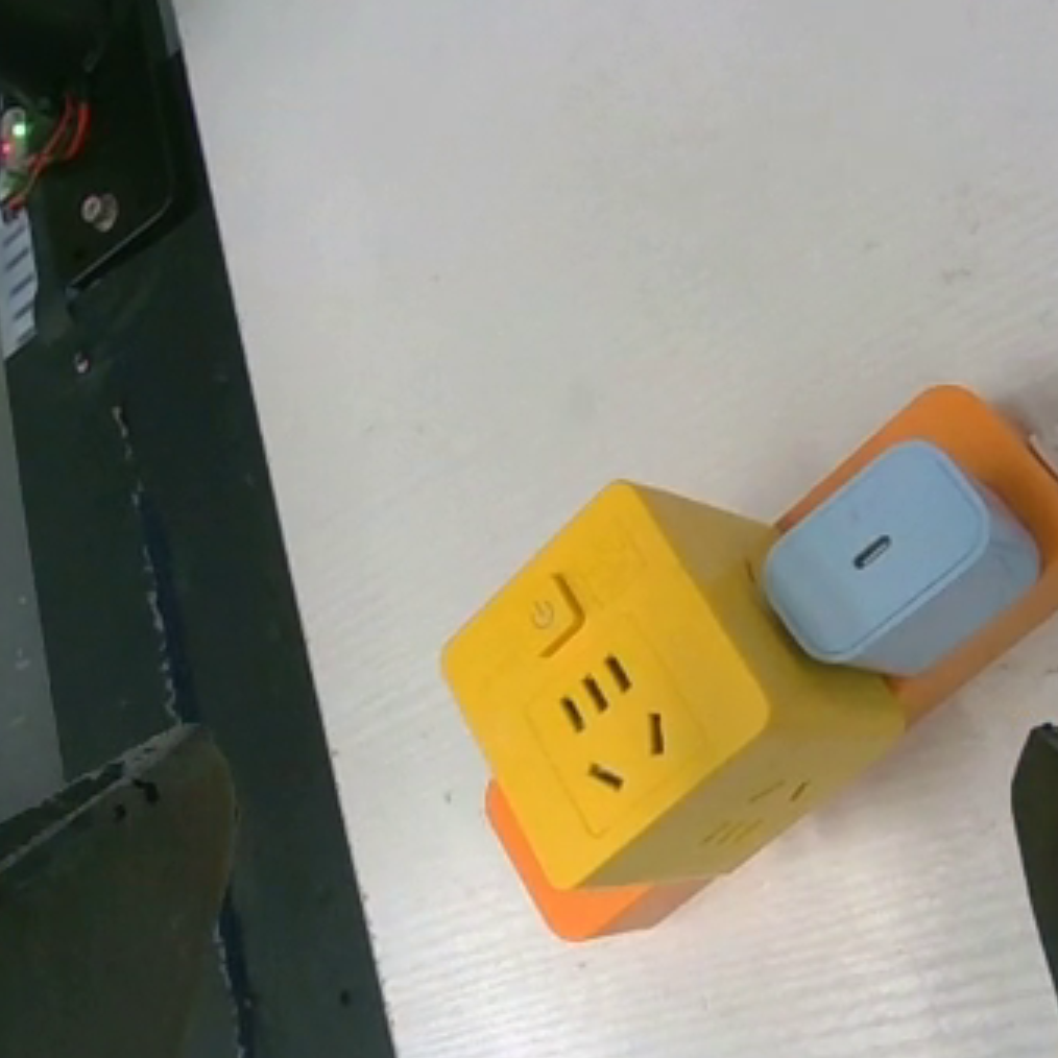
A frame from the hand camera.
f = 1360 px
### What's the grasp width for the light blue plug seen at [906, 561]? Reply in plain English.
The light blue plug seen at [906, 561] is approximately 43 millimetres in width.

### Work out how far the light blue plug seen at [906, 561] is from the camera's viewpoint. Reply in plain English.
From the lens, the light blue plug seen at [906, 561] is about 243 millimetres away.

